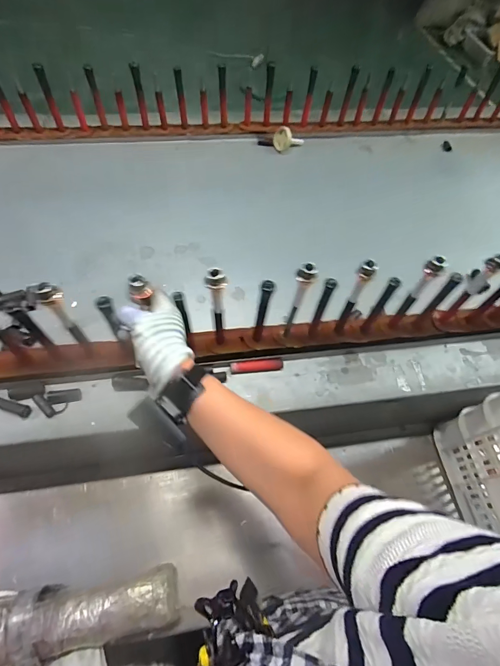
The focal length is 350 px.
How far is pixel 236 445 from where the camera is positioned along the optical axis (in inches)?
15.09

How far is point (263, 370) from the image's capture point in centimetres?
61.1

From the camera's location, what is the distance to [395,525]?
0.25 meters

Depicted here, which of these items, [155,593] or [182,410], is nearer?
[182,410]

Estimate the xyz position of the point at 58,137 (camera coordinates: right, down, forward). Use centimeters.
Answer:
(-48.8, -50.1, 90.3)

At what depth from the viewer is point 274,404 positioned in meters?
0.57

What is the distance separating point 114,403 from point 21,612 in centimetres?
30.8

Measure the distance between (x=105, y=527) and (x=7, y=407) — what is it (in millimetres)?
286

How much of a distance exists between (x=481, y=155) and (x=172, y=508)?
1.25 m

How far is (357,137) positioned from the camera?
1030 mm

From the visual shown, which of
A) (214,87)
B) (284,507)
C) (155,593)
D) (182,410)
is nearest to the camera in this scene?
(284,507)

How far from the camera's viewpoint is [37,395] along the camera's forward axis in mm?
558

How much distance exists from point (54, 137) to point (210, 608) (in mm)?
1055

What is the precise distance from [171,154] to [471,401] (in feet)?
3.12

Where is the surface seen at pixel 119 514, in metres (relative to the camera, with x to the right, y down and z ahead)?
(-0.243, 0.340, 0.661)

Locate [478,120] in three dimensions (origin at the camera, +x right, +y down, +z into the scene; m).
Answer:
(0.777, -0.724, 1.205)

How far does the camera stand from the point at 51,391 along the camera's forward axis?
56.3 cm

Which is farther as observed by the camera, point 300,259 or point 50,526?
point 300,259

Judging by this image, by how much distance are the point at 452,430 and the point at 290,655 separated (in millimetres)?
643

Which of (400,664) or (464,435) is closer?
(400,664)

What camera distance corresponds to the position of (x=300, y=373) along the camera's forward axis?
615 millimetres

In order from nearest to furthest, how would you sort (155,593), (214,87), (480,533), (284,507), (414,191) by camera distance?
1. (480,533)
2. (284,507)
3. (155,593)
4. (214,87)
5. (414,191)

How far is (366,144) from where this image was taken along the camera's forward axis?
103.7cm
